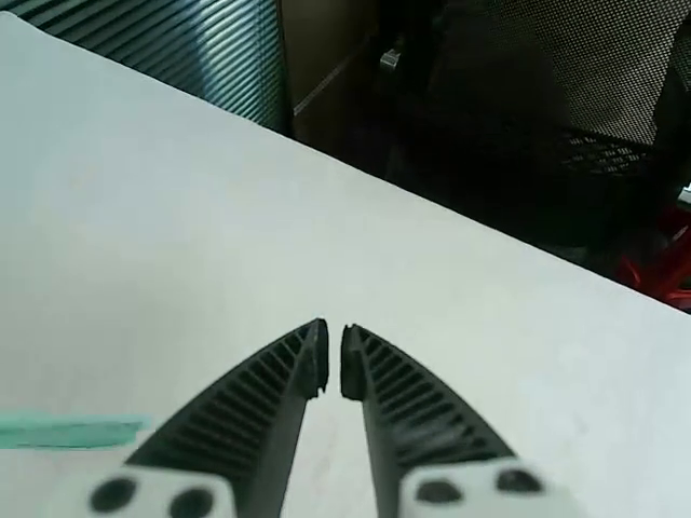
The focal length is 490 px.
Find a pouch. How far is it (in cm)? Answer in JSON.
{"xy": [70, 433], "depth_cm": 32.2}
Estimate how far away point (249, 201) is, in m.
0.449
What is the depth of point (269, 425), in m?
0.096
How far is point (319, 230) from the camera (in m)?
0.441
